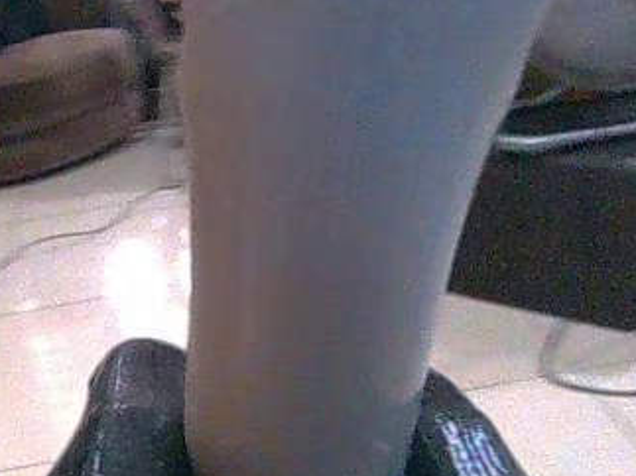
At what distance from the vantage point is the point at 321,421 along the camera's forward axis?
0.061 m

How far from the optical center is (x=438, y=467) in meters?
0.070

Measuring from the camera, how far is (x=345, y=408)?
0.061 metres

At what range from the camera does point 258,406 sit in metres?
0.061

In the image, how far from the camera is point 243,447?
0.207 ft

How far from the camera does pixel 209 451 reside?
0.215 ft

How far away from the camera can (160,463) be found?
66mm
